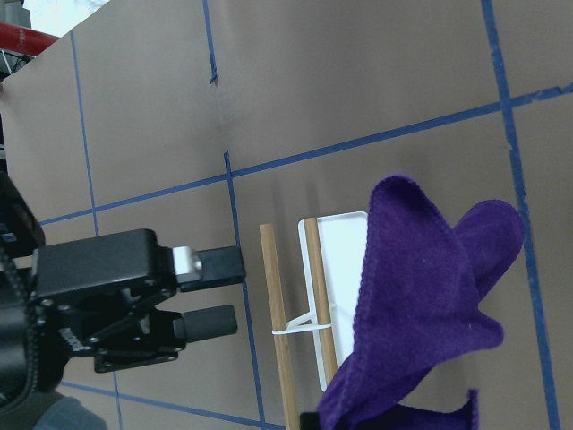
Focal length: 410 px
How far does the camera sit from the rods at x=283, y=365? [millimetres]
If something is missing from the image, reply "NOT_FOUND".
464 mm.
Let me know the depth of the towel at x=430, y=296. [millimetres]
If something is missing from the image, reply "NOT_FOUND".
215 mm.
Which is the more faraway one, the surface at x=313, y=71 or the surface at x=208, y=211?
The surface at x=208, y=211.
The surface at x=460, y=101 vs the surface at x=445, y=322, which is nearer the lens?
The surface at x=445, y=322.
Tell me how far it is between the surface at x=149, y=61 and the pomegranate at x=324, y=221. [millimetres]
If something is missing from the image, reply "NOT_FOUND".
NOT_FOUND
